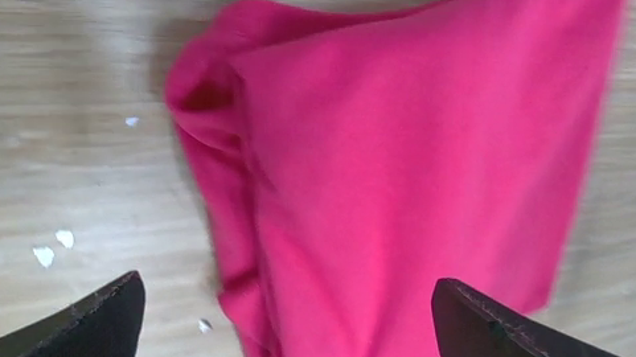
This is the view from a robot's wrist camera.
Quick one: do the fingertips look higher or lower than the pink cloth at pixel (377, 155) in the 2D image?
Lower.
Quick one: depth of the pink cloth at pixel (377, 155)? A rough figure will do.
Roughly 22 cm.
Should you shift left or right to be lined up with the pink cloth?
Right.
